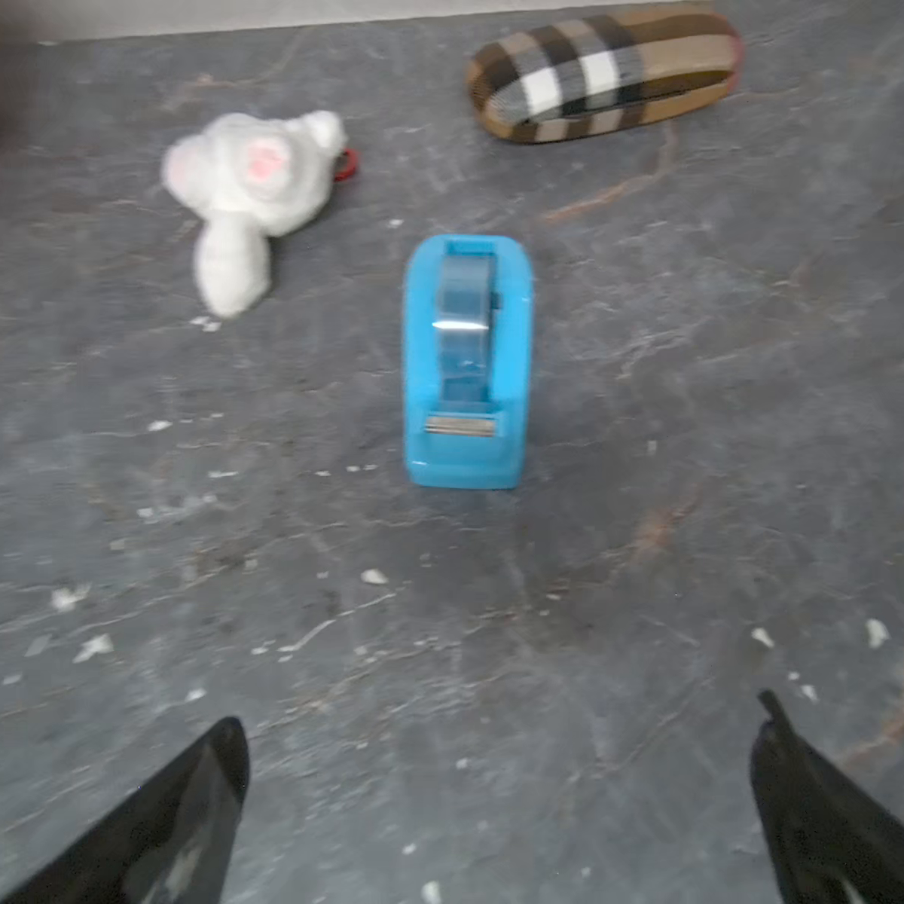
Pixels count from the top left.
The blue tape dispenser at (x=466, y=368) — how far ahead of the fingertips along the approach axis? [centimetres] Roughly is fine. 13 centimetres
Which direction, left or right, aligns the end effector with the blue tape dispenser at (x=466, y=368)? Left
